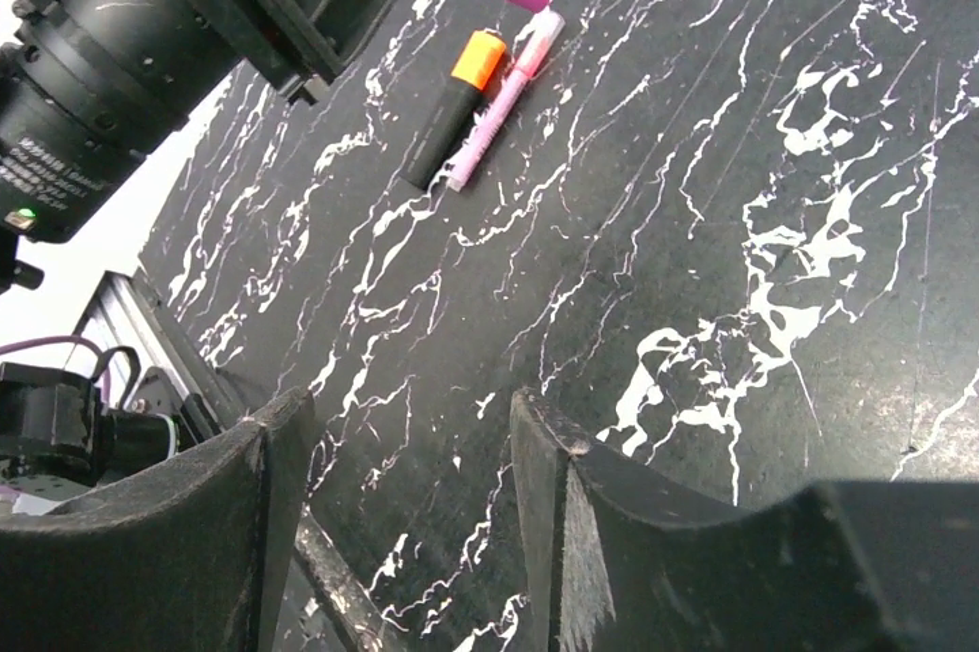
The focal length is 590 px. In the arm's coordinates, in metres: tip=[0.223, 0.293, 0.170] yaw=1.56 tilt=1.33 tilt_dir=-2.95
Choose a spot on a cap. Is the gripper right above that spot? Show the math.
Cap: pixel (484, 48)
Spot straight below the gripper: (636, 473)
Offset right in the image ≈ -0.052 m
Offset up in the image ≈ 0.266 m
Image right, in the arm's axes = (cos(yaw), sin(yaw)) = (cos(1.56), sin(1.56)) = (0.011, 1.000)
Image up, in the arm's axes = (-sin(yaw), cos(yaw)) = (-1.000, 0.011)
Move = offset right × image right + offset up × image up = -0.052 × (0.011, 1.000) + 0.266 × (-1.000, 0.011) = (-0.267, -0.049) m
Goal = tip + move = (0.223, 0.293) + (-0.267, -0.049) = (-0.044, 0.244) m
Length of the move = √((-0.267)² + (-0.049)²) = 0.271 m
Lined up (within 0.02 m)? 0.271 ≥ 0.02, so no
